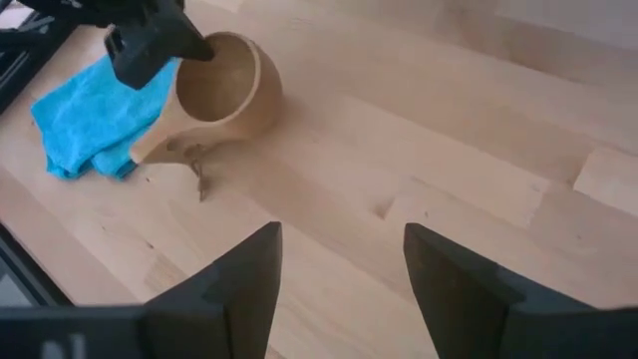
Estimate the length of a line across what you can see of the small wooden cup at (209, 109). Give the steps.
True size ~ 14.0 cm
Endpoints: (157, 162), (265, 54)
Size in the image = sqrt((265 - 157)**2 + (162 - 54)**2) = 153 px
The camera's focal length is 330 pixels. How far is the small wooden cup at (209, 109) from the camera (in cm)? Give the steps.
Depth = focal length * true size / size in the image = 330 * 14.0 / 153 = 30.2 cm
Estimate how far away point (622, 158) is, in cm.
25.0
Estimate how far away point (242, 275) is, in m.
0.07
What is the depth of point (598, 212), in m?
0.24
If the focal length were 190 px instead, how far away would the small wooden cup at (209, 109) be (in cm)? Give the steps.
Depth = focal length * true size / size in the image = 190 * 14.0 / 153 = 17.4 cm
